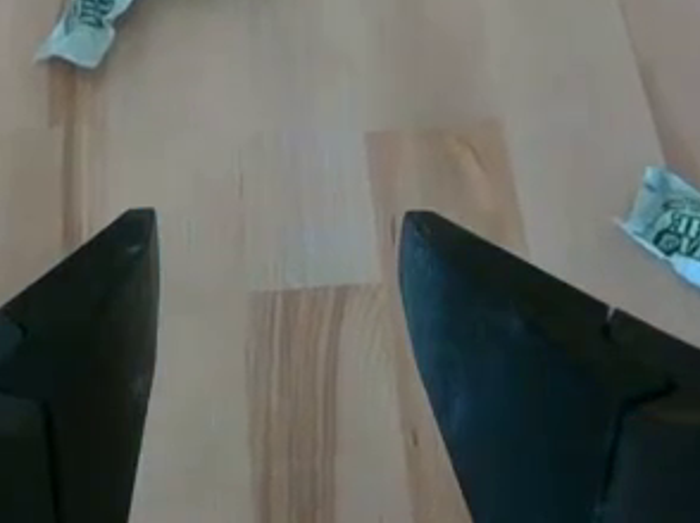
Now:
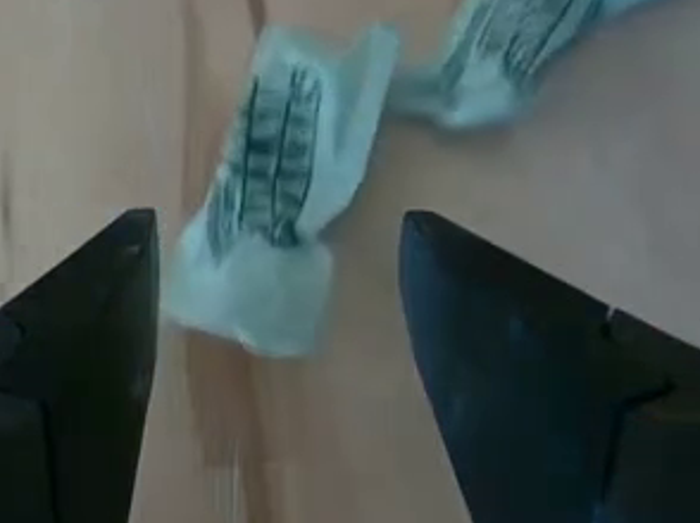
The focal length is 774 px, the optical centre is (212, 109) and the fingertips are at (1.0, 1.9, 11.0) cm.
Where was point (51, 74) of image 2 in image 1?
out of view
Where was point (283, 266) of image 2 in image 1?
[93, 32]
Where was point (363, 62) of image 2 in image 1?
out of view
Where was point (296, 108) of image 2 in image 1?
out of view
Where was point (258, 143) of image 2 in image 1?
out of view
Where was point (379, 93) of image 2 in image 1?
out of view
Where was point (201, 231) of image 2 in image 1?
[62, 25]
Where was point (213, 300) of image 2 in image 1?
[61, 46]
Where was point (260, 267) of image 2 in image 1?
[84, 33]
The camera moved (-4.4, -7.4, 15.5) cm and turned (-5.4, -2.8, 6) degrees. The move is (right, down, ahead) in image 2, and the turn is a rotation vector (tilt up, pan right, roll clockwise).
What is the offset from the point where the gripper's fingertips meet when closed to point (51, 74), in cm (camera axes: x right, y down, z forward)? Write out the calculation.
Same point in image 1: out of view, so can't triangulate
Estimated depth ≈ 15.4 cm
Right of the camera = (x - centre x) × depth / focal length = (51 - 212) × 15.4 / 774 = -3.2 cm
Down from the camera = (y - centre y) × depth / focal length = (74 - 109) × 15.4 / 774 = -0.7 cm
Offset = (right, down, depth) - fingertips = (-3.2, -0.7, 15.4) - (1.0, 1.9, 11.0) = (-4.2, -2.6, 4.4) cm
Would the fingertips close on that exact spot? no
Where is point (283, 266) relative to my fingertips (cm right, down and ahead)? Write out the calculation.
Same point in image 1: (93, 32)
Lens distortion: small
With the camera's turn undone = (93, 32) rotated by (5.4, 2.8, -6) degrees = (119, -31)
Parallax in y = -31 - 266 = -297 px
Pixels from centre = -31 - 109 = -140 px
Depth = (focal length × move down - pixels from centre × move ahead) / parallax = (774 × (-7.4) - (-140) × 15.5) / (-297) = (-5727.6 - (-2170)) / (-297) = -3557.6 / (-297) = 12.0 cm
Right of the camera = (x - centre x) × depth / focal length = (283 - 212) × 12.0 / 774 = 1.1 cm
Down from the camera = (y - centre y) × depth / focal length = (266 - 109) × 12.0 / 774 = 2.4 cm
Offset = (right, down, depth) - fingertips = (1.1, 2.4, 12.0) - (1.0, 1.9, 11.0) = (0.1, 0.5, 1.0) cm
Would the fingertips close on that exact spot? maybe
